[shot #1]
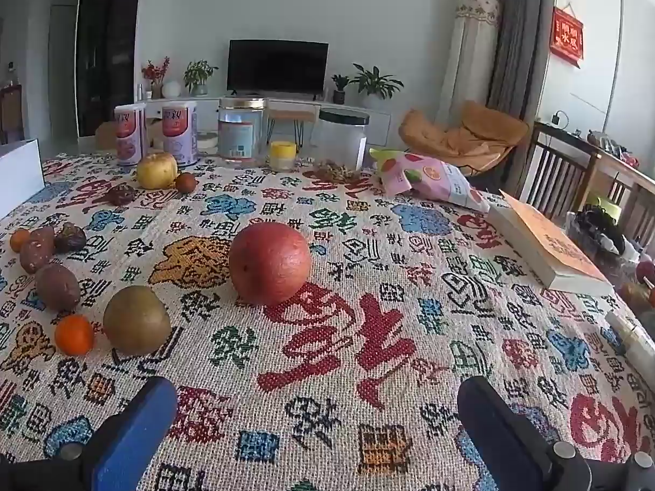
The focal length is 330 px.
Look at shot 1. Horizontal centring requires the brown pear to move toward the right.
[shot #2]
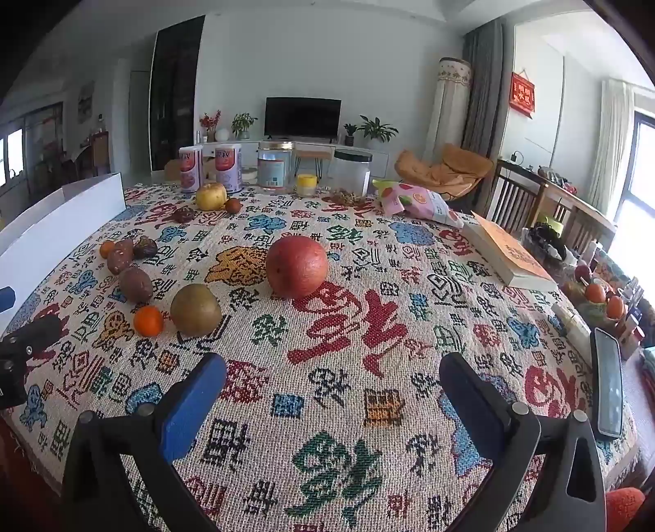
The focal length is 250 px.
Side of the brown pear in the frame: left.
